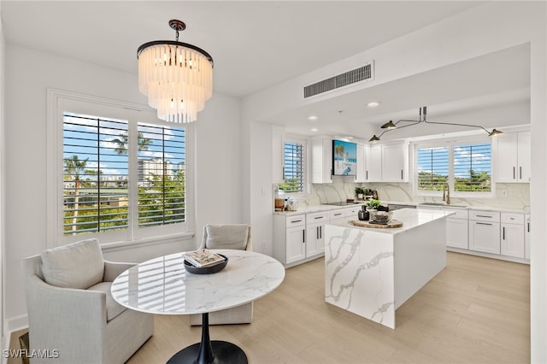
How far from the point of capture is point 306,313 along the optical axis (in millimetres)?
2760

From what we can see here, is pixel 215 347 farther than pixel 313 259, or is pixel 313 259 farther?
pixel 313 259

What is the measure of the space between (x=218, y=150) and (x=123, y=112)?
126 cm

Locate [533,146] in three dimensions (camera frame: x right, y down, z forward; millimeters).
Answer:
(1710, -233, 1742)

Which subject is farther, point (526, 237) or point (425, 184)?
point (425, 184)

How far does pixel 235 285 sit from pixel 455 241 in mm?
4871

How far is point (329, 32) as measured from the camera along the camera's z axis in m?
2.25

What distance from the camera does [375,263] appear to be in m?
2.59

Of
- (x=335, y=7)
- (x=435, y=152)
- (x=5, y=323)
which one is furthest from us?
(x=435, y=152)

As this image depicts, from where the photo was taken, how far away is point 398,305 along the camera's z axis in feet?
8.89

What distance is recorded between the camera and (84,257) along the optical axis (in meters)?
2.21

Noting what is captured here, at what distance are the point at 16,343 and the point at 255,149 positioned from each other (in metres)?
3.20

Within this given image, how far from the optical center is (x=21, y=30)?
2221 millimetres

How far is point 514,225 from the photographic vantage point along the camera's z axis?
14.3 feet

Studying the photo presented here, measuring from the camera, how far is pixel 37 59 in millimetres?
2557

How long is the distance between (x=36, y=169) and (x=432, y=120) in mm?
5639

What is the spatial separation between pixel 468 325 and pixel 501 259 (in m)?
2.84

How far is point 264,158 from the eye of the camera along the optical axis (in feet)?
13.5

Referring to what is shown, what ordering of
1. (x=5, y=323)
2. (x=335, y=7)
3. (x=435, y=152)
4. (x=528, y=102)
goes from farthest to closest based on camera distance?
1. (x=435, y=152)
2. (x=528, y=102)
3. (x=5, y=323)
4. (x=335, y=7)

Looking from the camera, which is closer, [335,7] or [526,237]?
[335,7]

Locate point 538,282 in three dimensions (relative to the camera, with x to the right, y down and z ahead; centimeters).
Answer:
(171, 65, 171)

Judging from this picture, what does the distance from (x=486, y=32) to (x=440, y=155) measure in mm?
4204

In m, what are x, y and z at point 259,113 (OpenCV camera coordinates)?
(-0.20, -0.97, 3.74)
